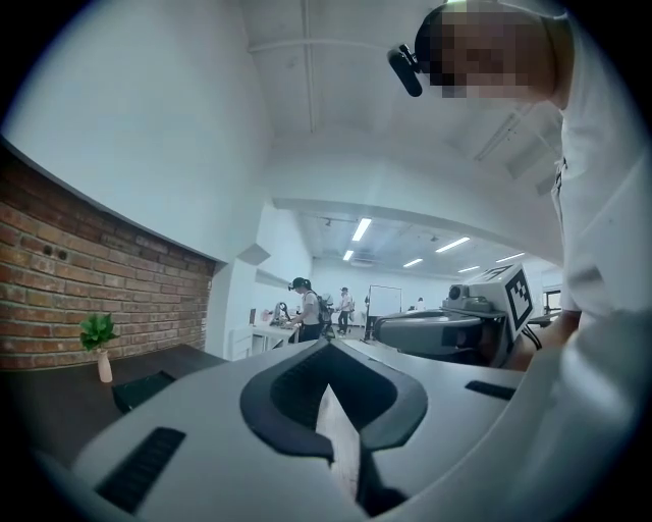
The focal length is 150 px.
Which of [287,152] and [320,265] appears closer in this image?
[287,152]

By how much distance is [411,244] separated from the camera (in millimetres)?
4044

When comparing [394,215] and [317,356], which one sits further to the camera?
[394,215]

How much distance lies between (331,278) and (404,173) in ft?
11.936

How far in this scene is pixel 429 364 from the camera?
6.0cm

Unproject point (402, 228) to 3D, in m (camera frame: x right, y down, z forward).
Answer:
(1.919, -0.811, 3.474)

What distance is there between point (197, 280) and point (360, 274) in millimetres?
4304

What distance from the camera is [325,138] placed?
1.569 metres

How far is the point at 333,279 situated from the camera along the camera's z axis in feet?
15.407

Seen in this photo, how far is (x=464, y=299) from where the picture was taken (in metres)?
0.149

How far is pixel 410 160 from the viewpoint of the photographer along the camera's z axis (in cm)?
151.7

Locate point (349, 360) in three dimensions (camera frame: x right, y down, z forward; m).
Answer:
(0.015, 0.061, 0.084)

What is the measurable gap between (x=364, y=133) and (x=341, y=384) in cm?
235.7

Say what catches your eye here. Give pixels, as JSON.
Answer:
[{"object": "open box", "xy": [142, 387]}]

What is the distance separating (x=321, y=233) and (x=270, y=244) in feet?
9.207

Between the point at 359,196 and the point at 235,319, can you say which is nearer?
the point at 235,319

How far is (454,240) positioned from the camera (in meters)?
3.330

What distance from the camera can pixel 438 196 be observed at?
4.724ft
